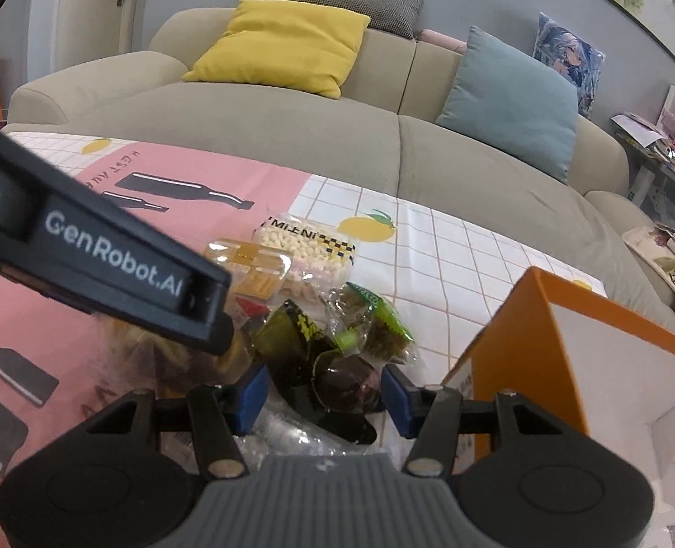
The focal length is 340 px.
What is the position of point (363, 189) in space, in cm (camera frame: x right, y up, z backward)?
(3.5, 11.3, -44.2)

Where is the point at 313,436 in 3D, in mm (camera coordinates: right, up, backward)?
(-12, -81, -155)

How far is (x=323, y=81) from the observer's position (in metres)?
0.77

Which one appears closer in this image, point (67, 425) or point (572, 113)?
point (67, 425)

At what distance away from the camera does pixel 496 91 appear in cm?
81.8

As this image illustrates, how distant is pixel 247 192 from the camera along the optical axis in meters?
0.36

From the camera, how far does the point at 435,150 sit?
65.8 cm

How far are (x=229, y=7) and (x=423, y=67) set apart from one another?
78.5 cm

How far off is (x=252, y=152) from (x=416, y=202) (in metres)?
0.25

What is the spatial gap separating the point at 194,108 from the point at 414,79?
71.0cm

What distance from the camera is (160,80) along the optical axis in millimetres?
814

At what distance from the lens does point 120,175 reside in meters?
0.34

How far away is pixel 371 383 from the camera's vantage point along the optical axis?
0.18 metres

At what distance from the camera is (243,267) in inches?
7.74

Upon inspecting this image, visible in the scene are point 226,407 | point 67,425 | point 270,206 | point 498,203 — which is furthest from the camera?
point 498,203

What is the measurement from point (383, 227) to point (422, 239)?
0.05 m

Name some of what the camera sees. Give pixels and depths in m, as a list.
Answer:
- dark packet (348,381): 0.172 m
- orange-and-white cardboard box (558,348): 0.108 m

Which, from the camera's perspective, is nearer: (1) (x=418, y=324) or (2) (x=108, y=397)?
(2) (x=108, y=397)
